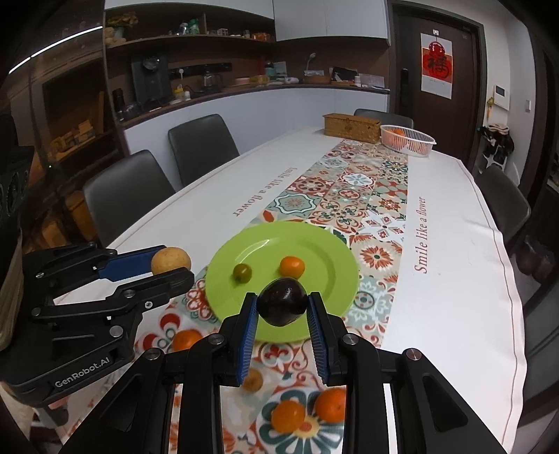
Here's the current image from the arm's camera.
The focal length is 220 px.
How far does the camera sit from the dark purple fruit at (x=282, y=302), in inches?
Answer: I'd estimate 4.2 in.
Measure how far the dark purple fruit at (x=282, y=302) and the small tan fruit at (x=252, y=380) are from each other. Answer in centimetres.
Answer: Roughly 14.3 cm.
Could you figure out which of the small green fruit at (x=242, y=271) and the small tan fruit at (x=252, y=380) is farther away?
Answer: The small green fruit is further away.
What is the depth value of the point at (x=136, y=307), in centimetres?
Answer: Approximately 8.7 cm.
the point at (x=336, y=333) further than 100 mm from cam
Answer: No.
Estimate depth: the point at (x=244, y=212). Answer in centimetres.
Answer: Somewhere near 46.0 cm.
